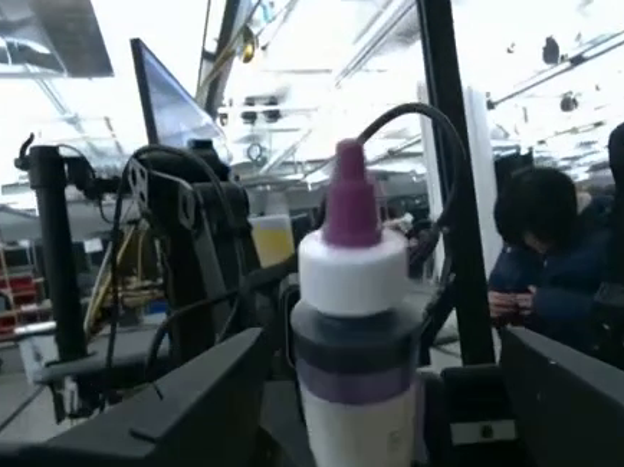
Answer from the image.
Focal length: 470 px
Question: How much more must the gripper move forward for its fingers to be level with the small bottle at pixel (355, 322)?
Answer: 0.3 in

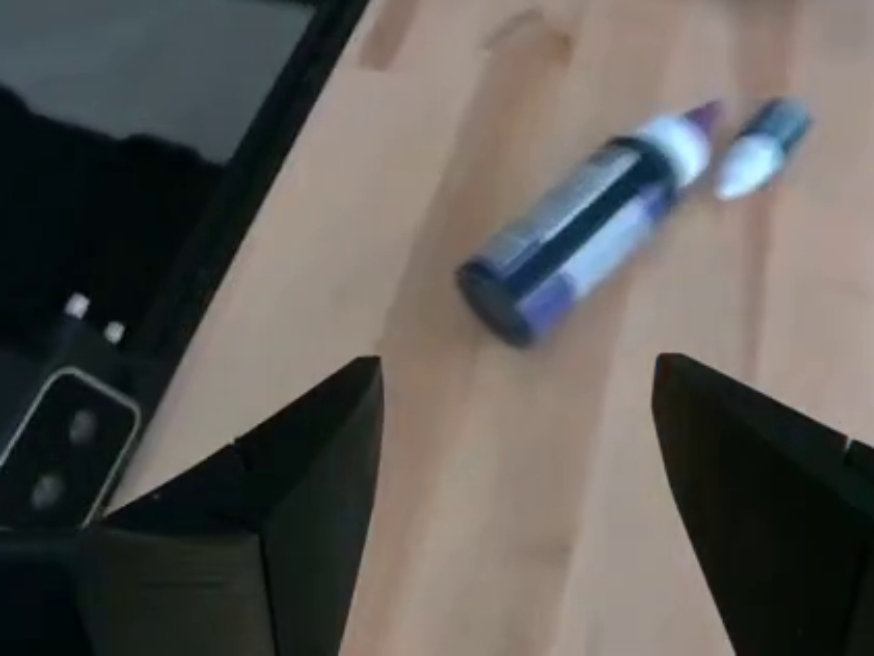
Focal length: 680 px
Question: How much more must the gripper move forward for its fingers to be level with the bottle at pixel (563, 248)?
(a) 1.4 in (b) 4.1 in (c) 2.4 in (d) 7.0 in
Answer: (b)

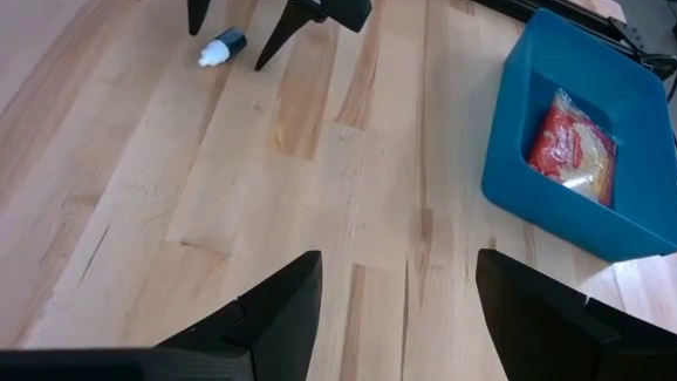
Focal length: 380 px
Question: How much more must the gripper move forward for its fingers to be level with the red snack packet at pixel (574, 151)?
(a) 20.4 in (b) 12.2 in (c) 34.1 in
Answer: (b)

